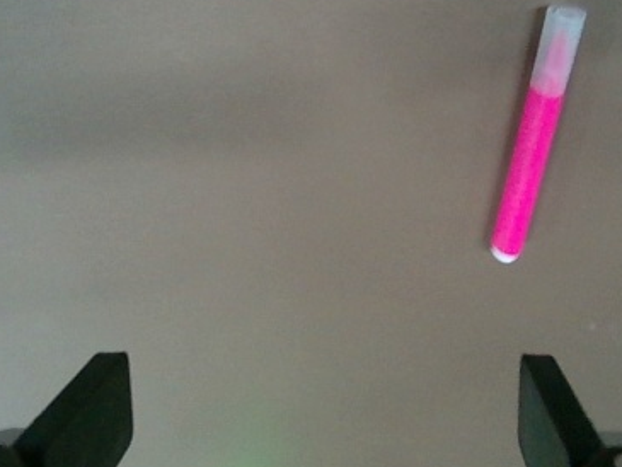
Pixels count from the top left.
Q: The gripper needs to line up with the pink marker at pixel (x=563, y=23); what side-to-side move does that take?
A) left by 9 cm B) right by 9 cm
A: B
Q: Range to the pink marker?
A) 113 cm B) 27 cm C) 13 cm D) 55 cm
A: B
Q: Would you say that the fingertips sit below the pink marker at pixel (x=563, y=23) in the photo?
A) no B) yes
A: B
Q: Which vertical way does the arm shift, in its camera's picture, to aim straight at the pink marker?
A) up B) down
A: A
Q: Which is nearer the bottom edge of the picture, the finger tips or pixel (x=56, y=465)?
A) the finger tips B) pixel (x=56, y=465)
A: B
